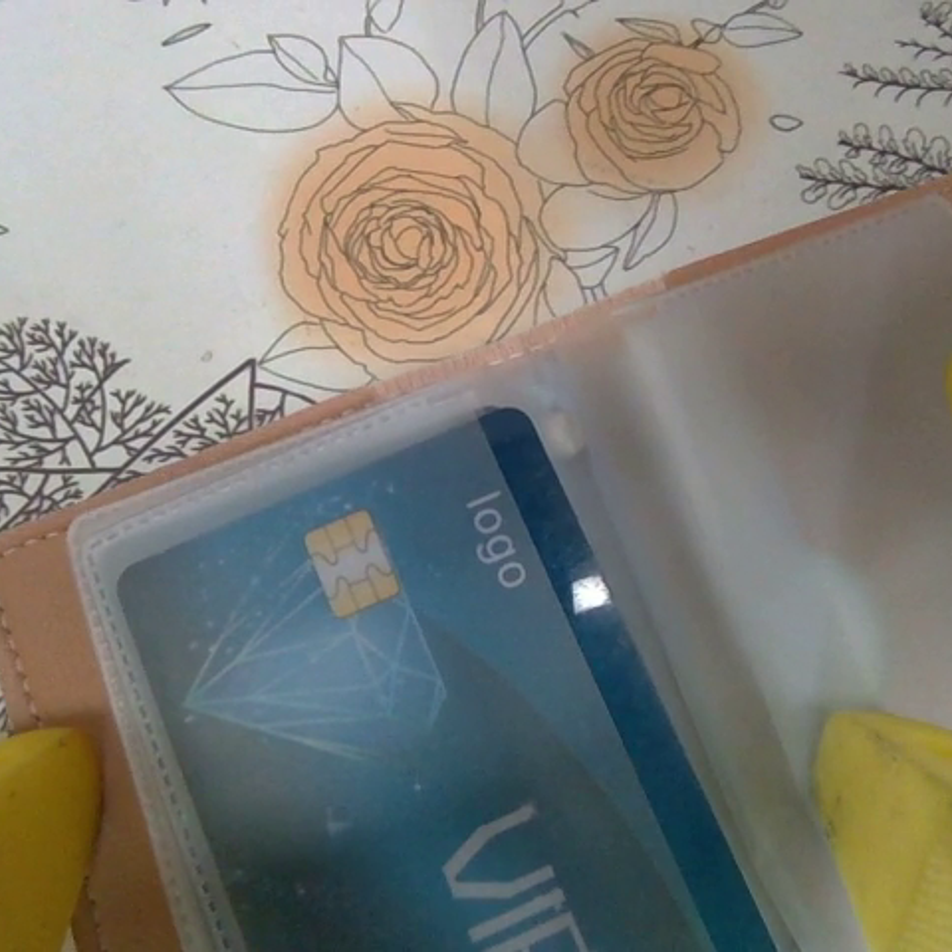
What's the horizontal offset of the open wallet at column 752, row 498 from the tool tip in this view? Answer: 38 mm to the right
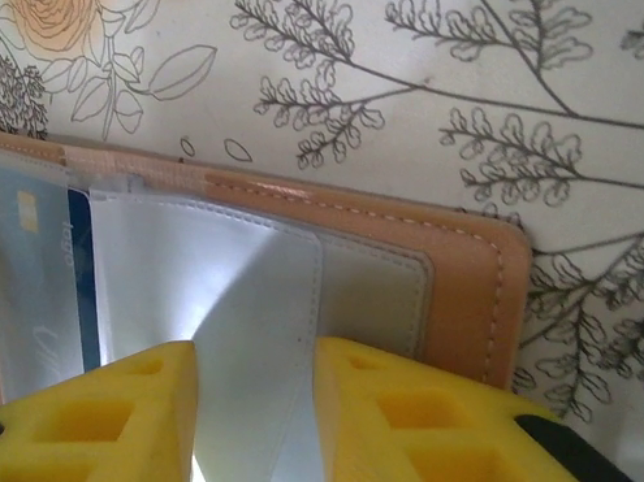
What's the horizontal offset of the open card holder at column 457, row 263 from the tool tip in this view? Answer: 31 mm to the right
